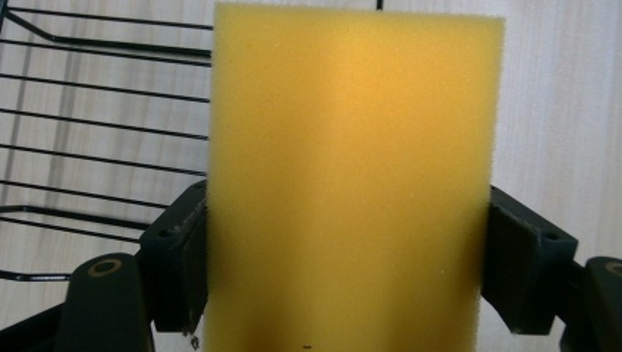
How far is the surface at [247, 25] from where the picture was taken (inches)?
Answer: approximately 2.6 in
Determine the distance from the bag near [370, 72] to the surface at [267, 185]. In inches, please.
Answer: not visible
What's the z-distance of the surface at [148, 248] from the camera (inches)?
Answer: approximately 2.6 in
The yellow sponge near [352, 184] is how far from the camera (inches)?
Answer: approximately 2.8 in
